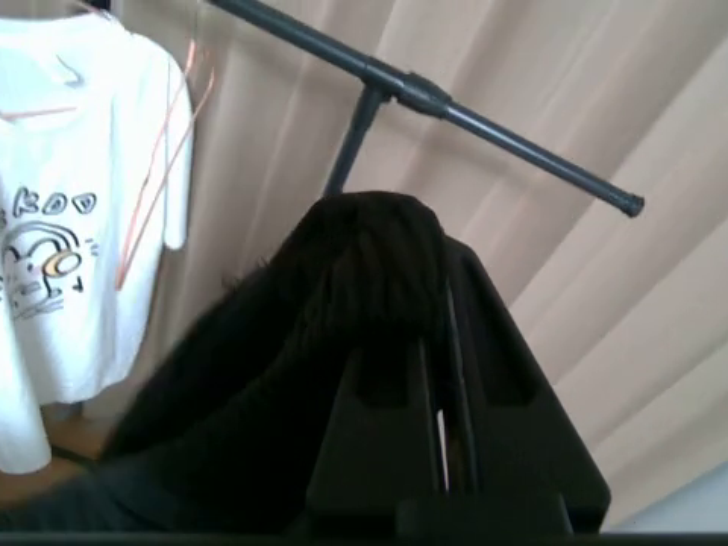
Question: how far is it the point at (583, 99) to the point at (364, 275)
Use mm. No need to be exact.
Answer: About 669 millimeters.

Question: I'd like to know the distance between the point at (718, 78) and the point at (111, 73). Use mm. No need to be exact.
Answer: About 746 millimeters.

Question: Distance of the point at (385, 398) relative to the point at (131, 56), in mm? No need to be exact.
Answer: About 684 millimeters.

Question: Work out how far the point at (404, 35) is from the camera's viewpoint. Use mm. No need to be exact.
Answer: About 629 millimeters.

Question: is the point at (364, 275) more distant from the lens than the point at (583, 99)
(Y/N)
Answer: N.

